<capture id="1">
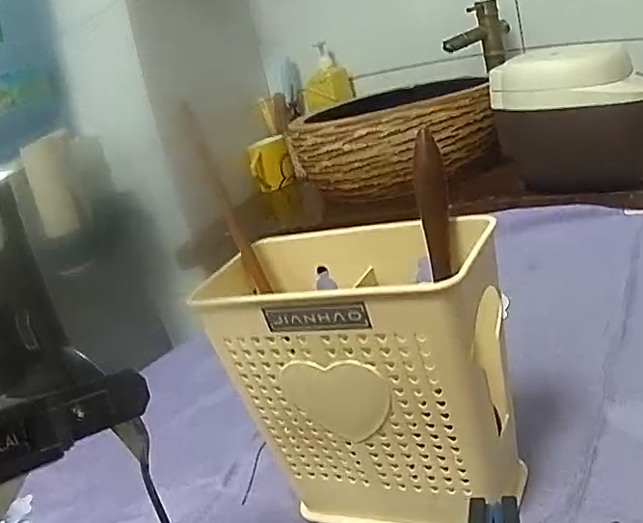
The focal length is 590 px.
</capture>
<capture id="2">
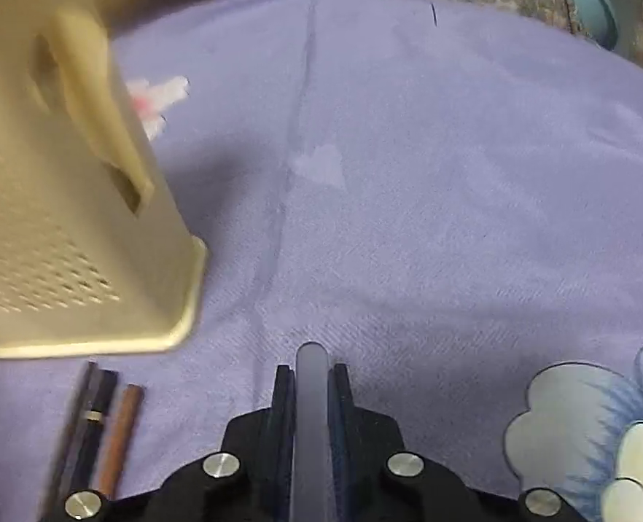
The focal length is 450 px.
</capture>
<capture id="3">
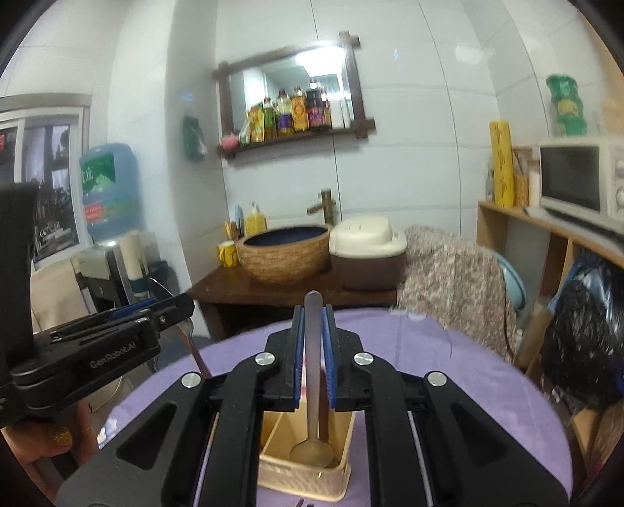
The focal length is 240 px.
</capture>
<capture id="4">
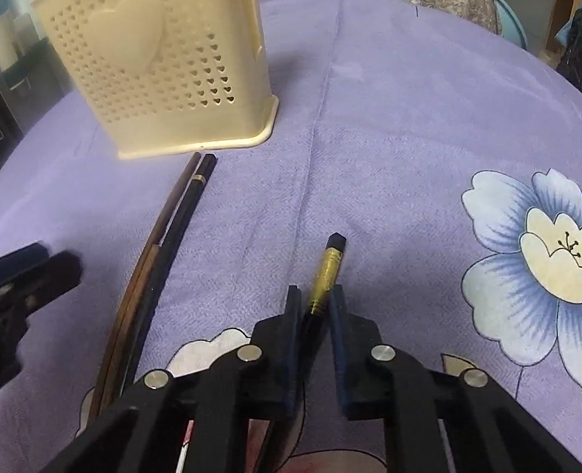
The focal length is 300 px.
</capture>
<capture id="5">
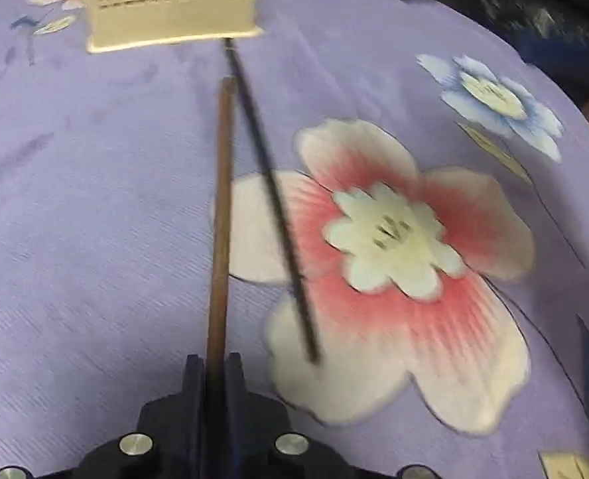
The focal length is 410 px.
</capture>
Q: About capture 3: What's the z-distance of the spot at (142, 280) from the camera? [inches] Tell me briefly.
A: About 28.4 inches from the camera.
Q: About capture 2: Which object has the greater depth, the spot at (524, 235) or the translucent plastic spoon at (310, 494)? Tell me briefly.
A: Looks like the spot at (524, 235).
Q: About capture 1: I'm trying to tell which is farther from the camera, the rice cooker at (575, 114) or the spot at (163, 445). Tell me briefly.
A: The rice cooker at (575, 114) is further.
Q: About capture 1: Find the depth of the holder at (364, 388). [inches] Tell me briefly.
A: Roughly 10.3 inches.
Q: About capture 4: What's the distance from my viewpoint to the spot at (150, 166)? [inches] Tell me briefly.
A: About 8.0 inches.
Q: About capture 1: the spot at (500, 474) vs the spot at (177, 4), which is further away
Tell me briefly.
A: It's the spot at (177, 4).
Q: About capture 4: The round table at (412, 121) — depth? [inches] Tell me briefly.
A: The depth is 7.3 inches.
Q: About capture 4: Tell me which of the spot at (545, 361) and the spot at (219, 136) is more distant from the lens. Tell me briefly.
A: The spot at (219, 136) is further away.
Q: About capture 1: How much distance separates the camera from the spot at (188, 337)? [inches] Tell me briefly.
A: 49.3 inches, roughly.
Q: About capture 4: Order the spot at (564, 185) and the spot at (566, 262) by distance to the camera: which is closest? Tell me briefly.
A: The spot at (566, 262) is nearer.
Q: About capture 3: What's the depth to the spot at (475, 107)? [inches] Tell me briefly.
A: 31.7 inches from the camera.
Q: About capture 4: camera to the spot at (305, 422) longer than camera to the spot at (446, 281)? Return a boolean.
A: False
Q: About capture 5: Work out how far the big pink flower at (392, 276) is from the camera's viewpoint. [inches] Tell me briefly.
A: 6.4 inches from the camera.
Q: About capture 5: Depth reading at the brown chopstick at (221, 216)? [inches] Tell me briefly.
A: It's 6.6 inches away.
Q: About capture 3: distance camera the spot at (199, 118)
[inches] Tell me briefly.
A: Its depth is about 36.7 inches.
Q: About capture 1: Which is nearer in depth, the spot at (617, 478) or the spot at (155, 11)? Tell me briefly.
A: The spot at (617, 478) is nearer the lens.
